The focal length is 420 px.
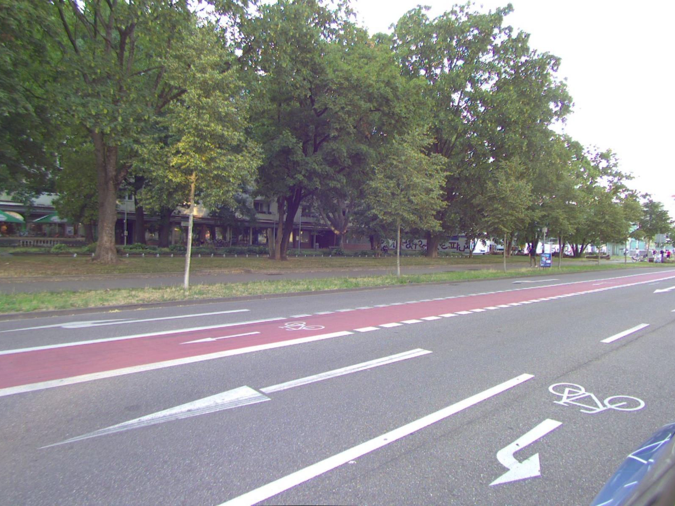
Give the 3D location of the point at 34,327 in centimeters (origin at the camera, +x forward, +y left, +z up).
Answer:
(722, 551, -131)

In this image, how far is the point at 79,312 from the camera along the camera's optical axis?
29.1 feet

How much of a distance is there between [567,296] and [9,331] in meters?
14.8

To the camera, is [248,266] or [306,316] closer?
[306,316]

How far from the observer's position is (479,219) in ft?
104

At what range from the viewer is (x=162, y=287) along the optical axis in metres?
12.8

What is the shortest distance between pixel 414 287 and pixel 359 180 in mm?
8078

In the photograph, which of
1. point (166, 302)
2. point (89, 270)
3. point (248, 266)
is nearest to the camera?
point (166, 302)

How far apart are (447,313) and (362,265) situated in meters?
14.7

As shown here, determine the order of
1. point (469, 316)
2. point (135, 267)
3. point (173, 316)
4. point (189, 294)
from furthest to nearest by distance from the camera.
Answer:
1. point (135, 267)
2. point (189, 294)
3. point (469, 316)
4. point (173, 316)

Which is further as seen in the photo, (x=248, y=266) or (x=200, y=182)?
(x=248, y=266)

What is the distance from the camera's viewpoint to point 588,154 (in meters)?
54.1

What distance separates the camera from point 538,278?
22.7 m

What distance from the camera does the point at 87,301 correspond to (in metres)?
9.37

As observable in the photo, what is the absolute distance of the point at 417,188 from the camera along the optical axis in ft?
60.1

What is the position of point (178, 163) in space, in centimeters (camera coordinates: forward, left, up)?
(1163, 456, 246)

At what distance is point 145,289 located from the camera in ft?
40.7

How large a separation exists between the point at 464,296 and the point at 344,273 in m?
7.66

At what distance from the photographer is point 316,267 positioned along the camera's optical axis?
21.3m

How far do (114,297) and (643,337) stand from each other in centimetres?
1128

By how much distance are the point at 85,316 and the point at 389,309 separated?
6.79 metres

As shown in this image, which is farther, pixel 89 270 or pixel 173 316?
pixel 89 270

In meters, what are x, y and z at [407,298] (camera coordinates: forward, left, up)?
(12.60, -2.04, -1.30)
